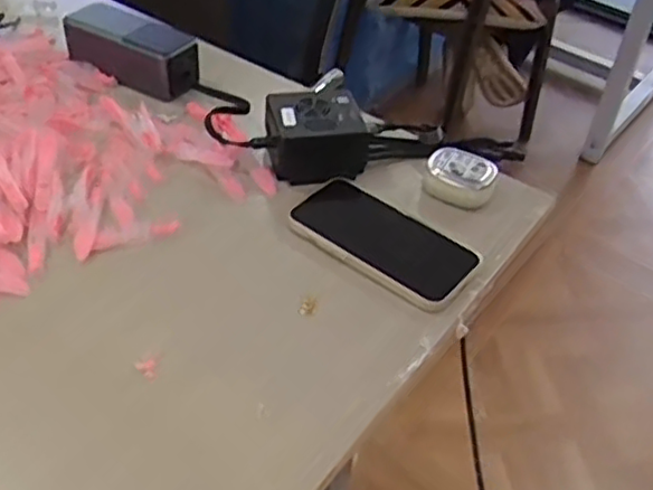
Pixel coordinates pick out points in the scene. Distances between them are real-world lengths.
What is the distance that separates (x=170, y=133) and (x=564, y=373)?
1.109 m

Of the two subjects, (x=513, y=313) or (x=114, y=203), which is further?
(x=513, y=313)

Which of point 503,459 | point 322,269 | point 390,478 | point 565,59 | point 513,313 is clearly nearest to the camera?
point 322,269

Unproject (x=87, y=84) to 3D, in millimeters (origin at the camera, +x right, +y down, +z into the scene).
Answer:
(-223, -150, 694)

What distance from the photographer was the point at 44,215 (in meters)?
0.557

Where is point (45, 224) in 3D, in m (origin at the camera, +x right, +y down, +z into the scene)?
(-0.206, -0.015, 0.546)

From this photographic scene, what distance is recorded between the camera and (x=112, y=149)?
2.056 ft

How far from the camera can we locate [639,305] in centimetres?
161.9

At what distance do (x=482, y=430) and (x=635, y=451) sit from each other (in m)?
0.277

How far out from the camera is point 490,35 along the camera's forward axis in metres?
1.737

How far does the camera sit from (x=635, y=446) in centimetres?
131.0

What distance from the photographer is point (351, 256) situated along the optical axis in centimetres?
53.9

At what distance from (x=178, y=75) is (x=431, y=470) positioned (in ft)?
2.668

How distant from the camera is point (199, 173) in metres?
0.610

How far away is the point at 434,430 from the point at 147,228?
2.760 ft

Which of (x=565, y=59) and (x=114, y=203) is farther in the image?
(x=565, y=59)

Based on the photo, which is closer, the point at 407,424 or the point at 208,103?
the point at 208,103

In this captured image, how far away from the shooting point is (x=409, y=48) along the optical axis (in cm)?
208.7

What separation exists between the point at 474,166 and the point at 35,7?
520 millimetres

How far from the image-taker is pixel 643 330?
5.212ft

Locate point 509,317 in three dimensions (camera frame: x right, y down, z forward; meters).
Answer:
(0.379, 0.150, 1.501)

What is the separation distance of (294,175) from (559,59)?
84.33 inches

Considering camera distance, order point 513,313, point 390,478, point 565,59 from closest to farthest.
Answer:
point 390,478 < point 513,313 < point 565,59
